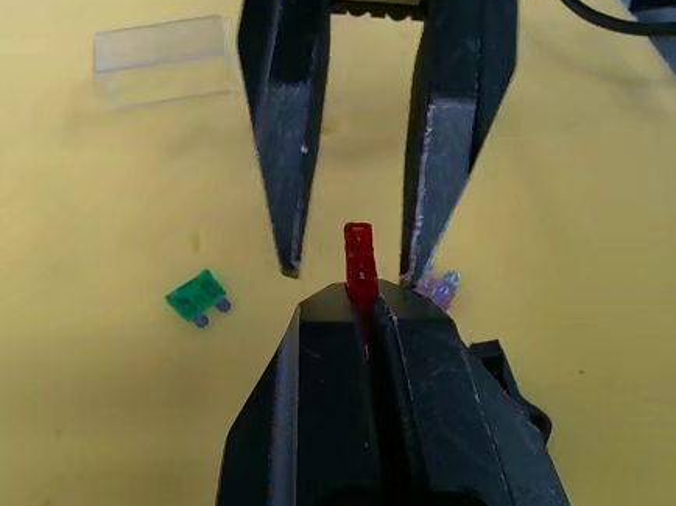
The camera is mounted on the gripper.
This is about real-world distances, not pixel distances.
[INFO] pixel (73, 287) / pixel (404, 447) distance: 7.4 in
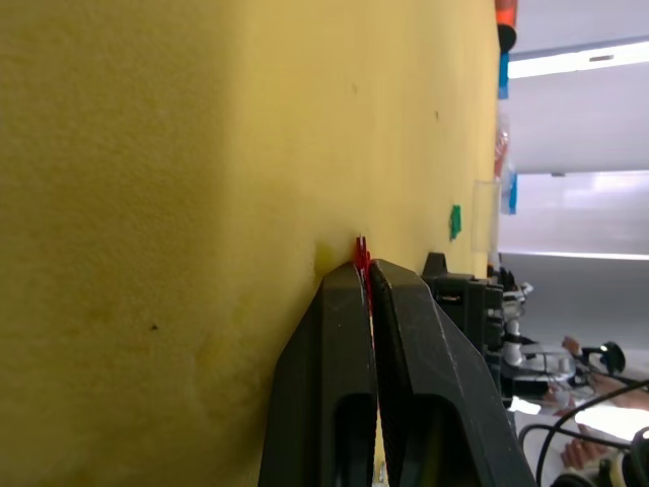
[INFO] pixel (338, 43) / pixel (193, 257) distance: 2.5 in
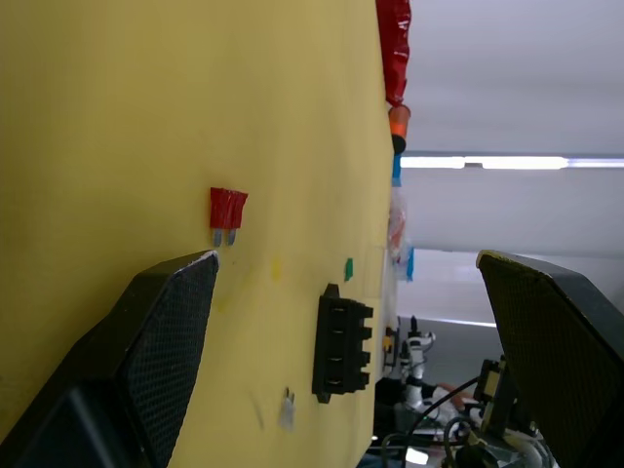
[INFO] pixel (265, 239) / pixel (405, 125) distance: 26.1 in
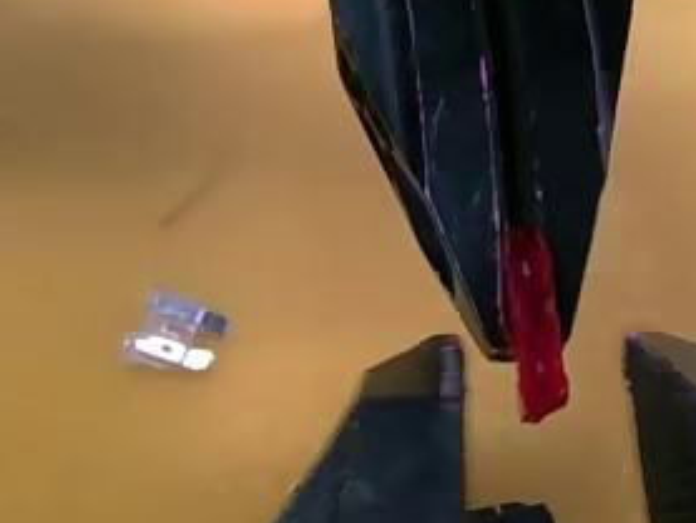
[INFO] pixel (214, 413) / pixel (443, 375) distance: 4.6 in
